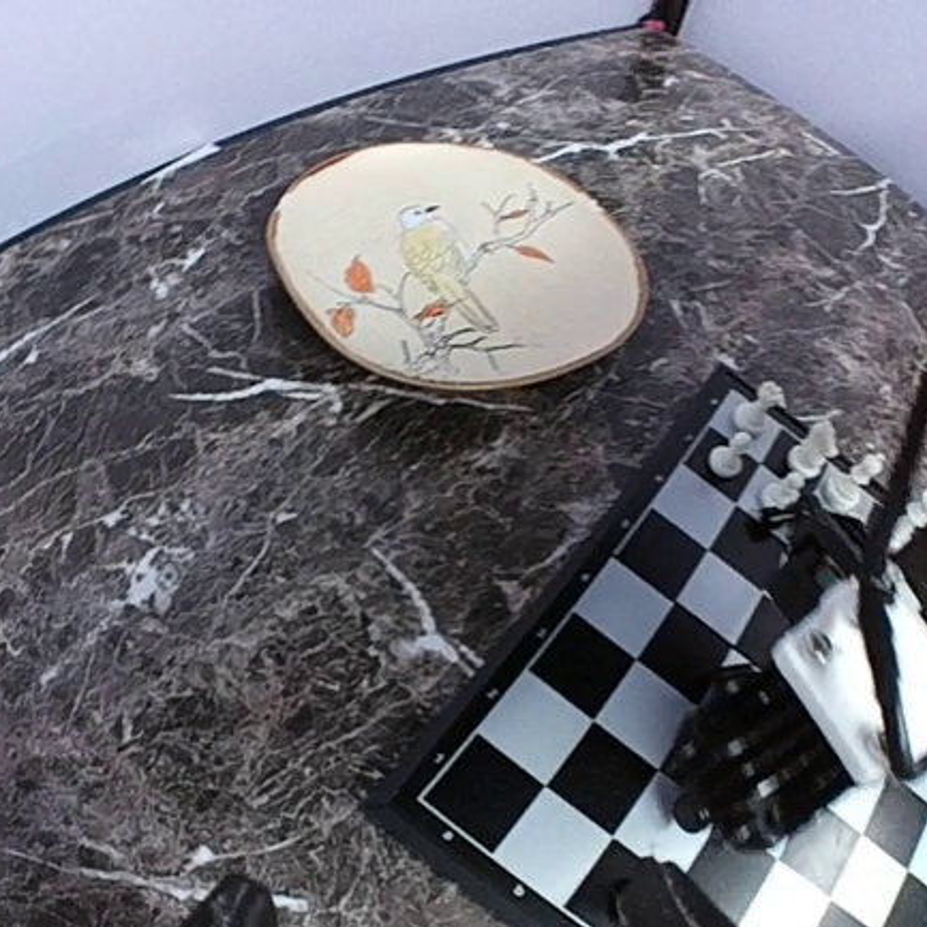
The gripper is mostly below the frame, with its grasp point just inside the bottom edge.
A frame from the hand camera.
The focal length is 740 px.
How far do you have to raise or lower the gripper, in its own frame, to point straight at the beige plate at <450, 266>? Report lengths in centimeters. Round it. For the arm to point straight at the beige plate at <450, 266>, its up/down shift in the tool frame is 6 cm up.
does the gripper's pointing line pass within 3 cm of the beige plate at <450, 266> no
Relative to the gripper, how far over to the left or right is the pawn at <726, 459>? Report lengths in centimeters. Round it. The left-right offset of the pawn at <726, 459> with respect to the end effector is 13 cm to the right.
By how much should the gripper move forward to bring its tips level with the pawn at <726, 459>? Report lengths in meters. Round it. The gripper's remaining advance to be level with the pawn at <726, 459> is 0.25 m.
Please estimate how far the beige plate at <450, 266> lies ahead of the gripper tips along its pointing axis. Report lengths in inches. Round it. Projected onto the approach axis, the distance from the fingertips to the beige plate at <450, 266> comes to 13 in.
